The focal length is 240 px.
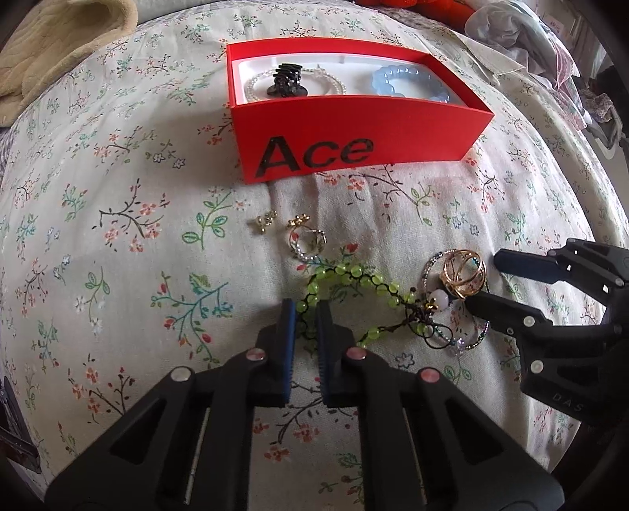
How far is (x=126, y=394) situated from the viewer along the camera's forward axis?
3.46 inches

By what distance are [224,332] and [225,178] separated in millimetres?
93

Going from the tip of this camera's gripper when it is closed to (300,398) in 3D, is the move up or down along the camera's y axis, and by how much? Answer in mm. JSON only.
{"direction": "down", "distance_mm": 36}

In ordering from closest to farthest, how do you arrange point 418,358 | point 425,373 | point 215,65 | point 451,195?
point 425,373
point 418,358
point 451,195
point 215,65

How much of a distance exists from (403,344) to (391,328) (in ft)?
0.035

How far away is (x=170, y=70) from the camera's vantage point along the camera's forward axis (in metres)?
0.229

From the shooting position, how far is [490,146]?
0.181 m

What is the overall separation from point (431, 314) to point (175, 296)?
0.134 metres

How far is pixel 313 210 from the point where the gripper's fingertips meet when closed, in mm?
58

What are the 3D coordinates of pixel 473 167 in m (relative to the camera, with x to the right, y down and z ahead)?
(0.145, -0.068, 0.161)

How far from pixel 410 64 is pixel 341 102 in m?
0.130

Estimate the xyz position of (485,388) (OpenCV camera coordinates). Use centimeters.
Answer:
(10.4, 8.0, 9.1)

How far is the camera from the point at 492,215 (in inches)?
5.69

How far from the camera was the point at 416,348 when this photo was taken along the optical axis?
104 millimetres

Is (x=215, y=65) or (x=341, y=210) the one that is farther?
(x=215, y=65)

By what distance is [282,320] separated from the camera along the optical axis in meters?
0.099

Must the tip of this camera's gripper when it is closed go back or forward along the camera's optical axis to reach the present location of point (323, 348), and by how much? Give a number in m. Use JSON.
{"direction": "back", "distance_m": 0.047}

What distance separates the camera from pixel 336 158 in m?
0.138

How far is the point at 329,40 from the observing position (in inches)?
5.20

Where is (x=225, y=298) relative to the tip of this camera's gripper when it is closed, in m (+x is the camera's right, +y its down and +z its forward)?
(-0.039, -0.009, -0.014)

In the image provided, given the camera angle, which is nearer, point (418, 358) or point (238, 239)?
point (418, 358)

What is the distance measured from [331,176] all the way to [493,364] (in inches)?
6.09

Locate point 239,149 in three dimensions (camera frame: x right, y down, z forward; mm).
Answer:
(-32, -49, 112)

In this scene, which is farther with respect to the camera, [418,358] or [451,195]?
[451,195]

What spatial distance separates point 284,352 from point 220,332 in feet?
0.150

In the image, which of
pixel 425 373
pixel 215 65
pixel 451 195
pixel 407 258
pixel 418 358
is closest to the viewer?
pixel 425 373

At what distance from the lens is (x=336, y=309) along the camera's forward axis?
11.9 cm
